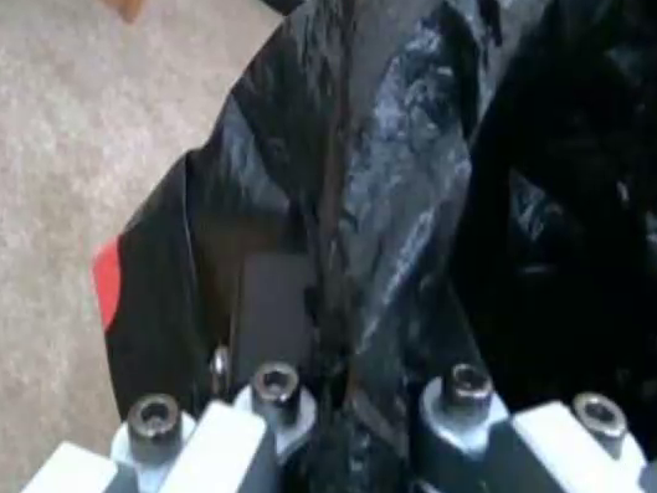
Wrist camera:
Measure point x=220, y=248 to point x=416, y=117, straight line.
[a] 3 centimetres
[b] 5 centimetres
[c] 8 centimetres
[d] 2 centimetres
[b] 5 centimetres

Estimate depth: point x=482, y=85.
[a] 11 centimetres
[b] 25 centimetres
[a] 11 centimetres

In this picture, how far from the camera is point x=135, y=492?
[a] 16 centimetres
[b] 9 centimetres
[b] 9 centimetres

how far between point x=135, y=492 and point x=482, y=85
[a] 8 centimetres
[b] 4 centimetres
[a] 8 centimetres

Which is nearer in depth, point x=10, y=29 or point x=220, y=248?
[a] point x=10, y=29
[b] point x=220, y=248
[b] point x=220, y=248

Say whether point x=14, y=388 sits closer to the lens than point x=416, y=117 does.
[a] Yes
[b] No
[b] No

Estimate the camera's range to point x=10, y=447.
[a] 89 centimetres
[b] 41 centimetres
[b] 41 centimetres

